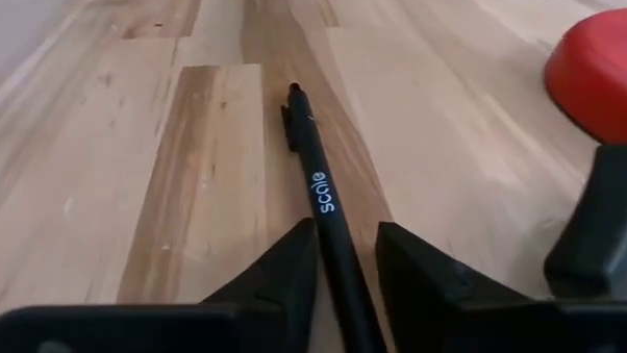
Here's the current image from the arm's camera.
farther from camera (the spot at [183, 45] vs the dark pen @ [327, 212]): spot at [183, 45]
farther from camera (the spot at [574, 84] vs the spot at [143, 219]): spot at [574, 84]
real distance the dark pen @ [327, 212] to the spot at [24, 128] (centimetres): 11.7
